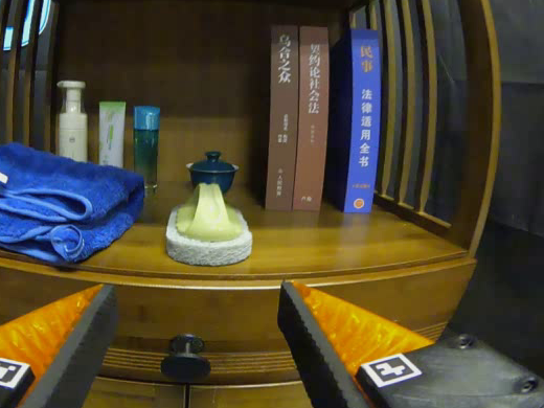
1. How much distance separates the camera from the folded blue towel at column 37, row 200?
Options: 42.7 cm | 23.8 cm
23.8 cm
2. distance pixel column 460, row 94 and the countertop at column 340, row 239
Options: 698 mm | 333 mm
698 mm
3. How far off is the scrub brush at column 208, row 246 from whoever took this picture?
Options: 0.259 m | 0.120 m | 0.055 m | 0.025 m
0.259 m
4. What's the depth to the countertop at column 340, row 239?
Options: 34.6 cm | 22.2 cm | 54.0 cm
34.6 cm
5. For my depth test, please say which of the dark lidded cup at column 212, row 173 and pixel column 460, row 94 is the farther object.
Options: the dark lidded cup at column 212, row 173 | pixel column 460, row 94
pixel column 460, row 94
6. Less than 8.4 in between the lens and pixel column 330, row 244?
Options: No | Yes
No
